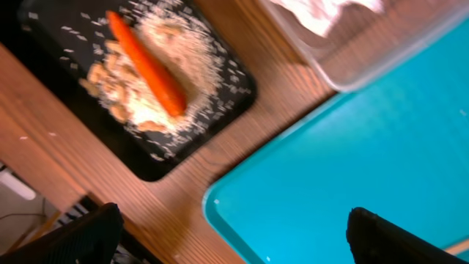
Prompt: Fingertips to the black tray at (57, 13), what's the distance? Answer in centimeters.
Response: The separation between the fingertips and the black tray at (57, 13) measures 32.3 centimeters.

Prompt: How far sideways must you move the gripper to be aligned with the carrot at (165, 86)? Answer in centimeters.
Response: The side-to-side move that centers the gripper on the carrot at (165, 86) is 7.6 centimeters to the left.

Prompt: Estimate how far from the lens the carrot at (165, 86) is. Answer in centimeters.
Response: Seen from the camera, the carrot at (165, 86) lies at a depth of 25.9 centimeters.

